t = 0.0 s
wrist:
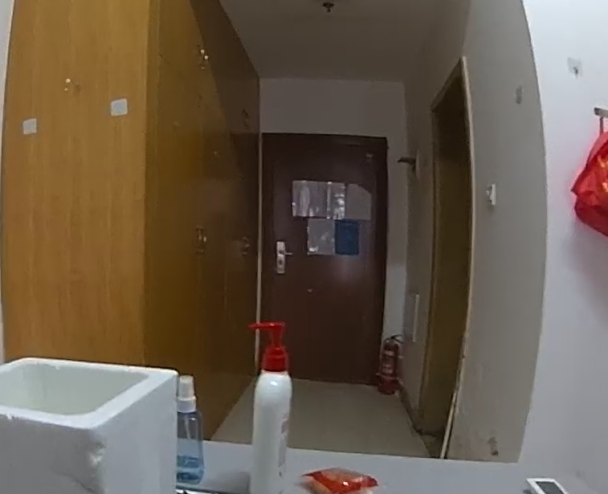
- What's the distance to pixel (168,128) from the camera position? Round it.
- 1.8 m.
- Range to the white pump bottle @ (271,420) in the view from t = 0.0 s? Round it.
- 0.5 m.
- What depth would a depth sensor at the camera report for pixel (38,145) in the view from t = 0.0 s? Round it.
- 1.6 m.
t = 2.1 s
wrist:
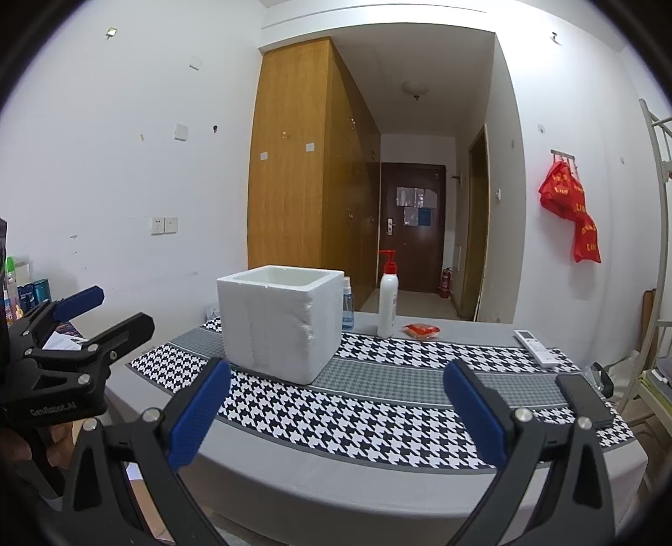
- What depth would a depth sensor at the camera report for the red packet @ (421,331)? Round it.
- 0.6 m.
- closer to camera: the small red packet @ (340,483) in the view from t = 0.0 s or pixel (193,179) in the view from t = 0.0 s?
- The small red packet @ (340,483) in the view from t = 0.0 s.
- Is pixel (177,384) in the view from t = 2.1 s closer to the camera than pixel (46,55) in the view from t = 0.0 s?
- Yes.
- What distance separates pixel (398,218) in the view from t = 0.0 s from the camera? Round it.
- 4.0 m.
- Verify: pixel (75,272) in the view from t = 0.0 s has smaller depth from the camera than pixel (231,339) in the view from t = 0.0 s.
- Yes.
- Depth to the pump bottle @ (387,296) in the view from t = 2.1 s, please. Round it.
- 0.6 m.
